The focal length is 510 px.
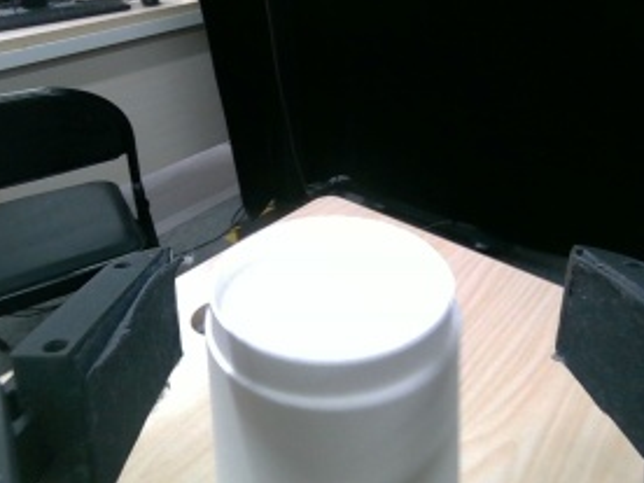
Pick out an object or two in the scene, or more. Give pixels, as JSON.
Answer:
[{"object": "top cup", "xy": [332, 348]}]

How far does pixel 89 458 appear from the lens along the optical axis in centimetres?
6.8

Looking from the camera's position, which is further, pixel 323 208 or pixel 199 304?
pixel 323 208

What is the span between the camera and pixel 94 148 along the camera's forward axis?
34.93 inches

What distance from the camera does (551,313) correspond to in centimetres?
46.7

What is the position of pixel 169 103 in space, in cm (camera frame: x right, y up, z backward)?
(-50.0, 45.1, -164.4)

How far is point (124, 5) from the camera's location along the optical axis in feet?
5.012

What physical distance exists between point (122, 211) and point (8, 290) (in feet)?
0.967

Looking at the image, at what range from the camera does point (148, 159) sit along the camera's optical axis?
1665 mm

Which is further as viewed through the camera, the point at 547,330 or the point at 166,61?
the point at 166,61

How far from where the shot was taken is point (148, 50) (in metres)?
1.523

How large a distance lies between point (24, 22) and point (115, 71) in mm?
265

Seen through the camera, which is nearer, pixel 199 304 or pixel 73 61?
pixel 199 304

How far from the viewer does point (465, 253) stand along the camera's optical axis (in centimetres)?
55.0

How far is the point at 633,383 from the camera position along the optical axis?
8.0 centimetres

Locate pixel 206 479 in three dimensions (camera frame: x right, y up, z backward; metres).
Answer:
(-0.080, -0.166, -0.349)

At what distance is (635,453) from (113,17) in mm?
1550

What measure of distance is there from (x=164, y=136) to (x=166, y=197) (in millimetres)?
238
